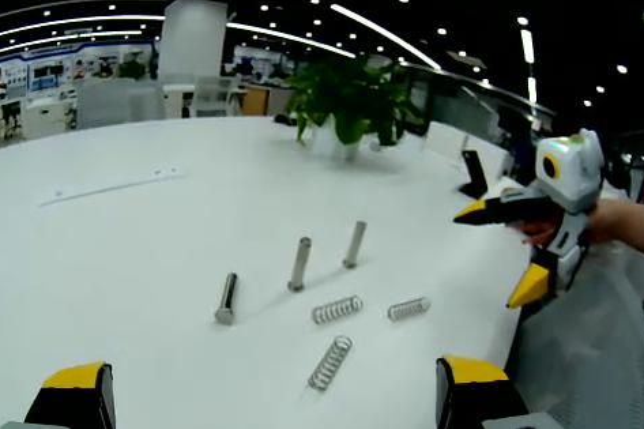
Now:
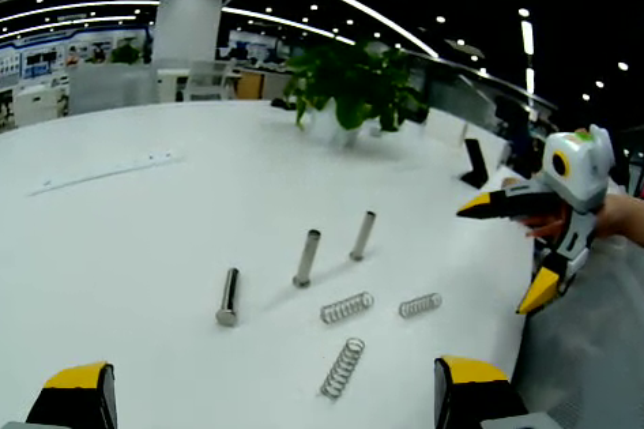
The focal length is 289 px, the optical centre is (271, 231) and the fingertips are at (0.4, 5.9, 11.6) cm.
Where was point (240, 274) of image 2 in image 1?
[238, 278]
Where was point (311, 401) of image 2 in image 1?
[299, 393]
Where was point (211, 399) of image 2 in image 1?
[206, 390]
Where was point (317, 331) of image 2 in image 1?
[309, 331]
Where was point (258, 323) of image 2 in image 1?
[253, 323]
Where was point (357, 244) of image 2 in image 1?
[350, 252]
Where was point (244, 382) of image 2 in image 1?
[238, 374]
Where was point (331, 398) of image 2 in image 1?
[318, 390]
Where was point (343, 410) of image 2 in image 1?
[331, 404]
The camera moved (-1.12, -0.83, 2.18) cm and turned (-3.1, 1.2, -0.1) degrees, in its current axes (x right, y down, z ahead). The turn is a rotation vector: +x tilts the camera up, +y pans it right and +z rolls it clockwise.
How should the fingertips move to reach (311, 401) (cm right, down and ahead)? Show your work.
Match in image 1: (299, 393)
Lens distortion: too large to triangulate
Depth by eye ≈ 17.7 cm
Right of the camera ≈ 2.8 cm
Down from the camera ≈ 12.0 cm
From the fingertips = (right, down, depth) - fingertips = (2.8, 12.0, 17.7) - (0.4, 5.9, 11.6) = (2.4, 6.1, 6.1) cm
Between the fingers? no
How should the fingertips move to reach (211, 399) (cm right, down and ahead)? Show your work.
Match in image 1: (206, 390)
Lens distortion: too large to triangulate
Depth by eye ≈ 16.8 cm
Right of the camera ≈ -4.0 cm
Down from the camera ≈ 11.3 cm
From the fingertips = (right, down, depth) - fingertips = (-4.0, 11.3, 16.8) - (0.4, 5.9, 11.6) = (-4.4, 5.4, 5.2) cm
Between the fingers? no
